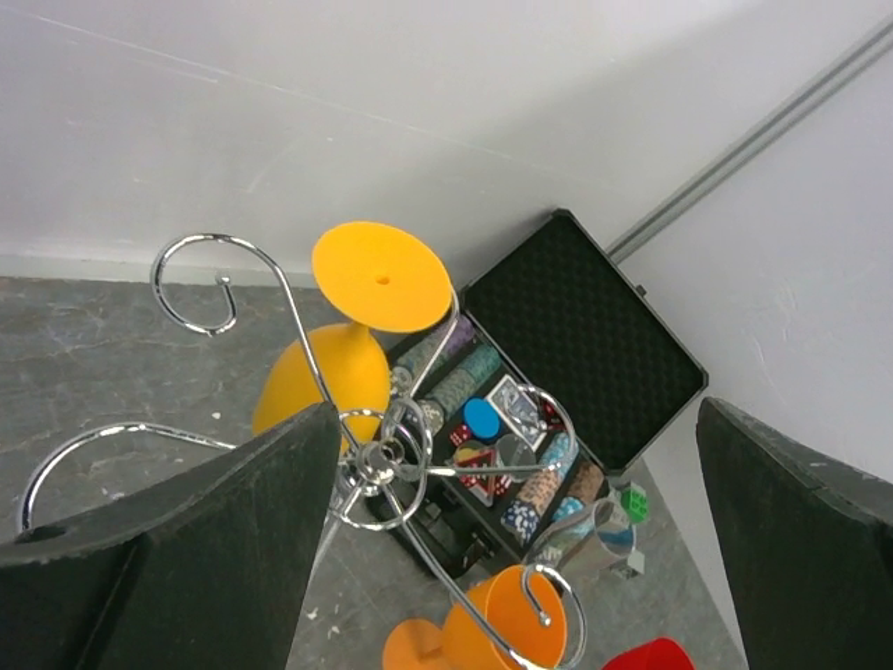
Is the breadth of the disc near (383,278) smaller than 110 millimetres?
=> Yes
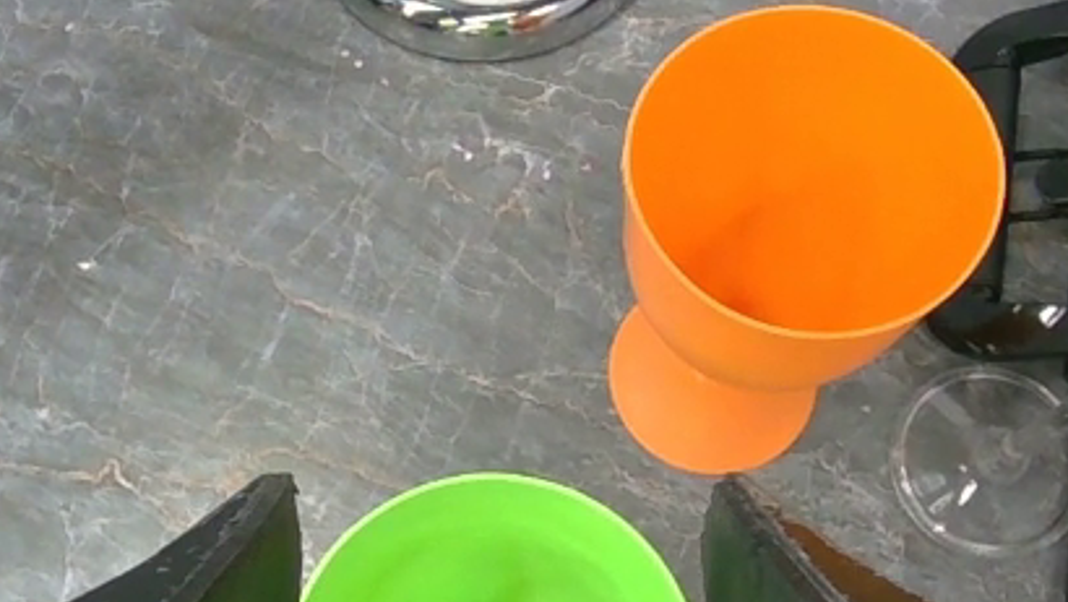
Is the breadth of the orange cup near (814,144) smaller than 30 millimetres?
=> No
